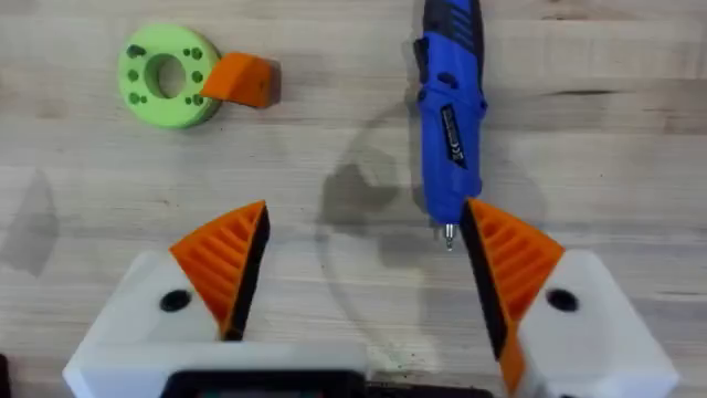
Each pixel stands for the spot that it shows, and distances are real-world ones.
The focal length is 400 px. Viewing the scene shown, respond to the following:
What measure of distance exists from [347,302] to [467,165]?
17.2 centimetres

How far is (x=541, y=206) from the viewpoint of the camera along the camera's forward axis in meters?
0.355

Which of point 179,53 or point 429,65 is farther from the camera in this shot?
point 179,53

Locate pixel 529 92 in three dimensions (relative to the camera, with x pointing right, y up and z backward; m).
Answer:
(0.145, 0.086, -0.343)

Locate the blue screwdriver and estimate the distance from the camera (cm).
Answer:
(452, 111), 30.9 cm

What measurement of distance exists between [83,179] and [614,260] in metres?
0.496

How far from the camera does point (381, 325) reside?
383 millimetres

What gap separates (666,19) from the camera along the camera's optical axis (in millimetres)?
328

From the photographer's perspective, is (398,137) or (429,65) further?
(398,137)

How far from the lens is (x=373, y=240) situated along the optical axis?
372 mm

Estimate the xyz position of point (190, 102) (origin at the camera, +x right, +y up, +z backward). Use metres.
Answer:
(-0.145, 0.079, -0.350)

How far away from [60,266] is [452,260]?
1.264 ft

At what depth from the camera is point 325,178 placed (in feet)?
1.206

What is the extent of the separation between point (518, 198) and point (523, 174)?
0.071 ft

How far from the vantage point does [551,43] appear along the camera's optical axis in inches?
13.26

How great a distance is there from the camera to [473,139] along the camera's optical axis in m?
0.316

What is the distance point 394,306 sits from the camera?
379 mm

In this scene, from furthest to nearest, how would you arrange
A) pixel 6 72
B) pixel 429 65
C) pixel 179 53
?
pixel 6 72, pixel 179 53, pixel 429 65
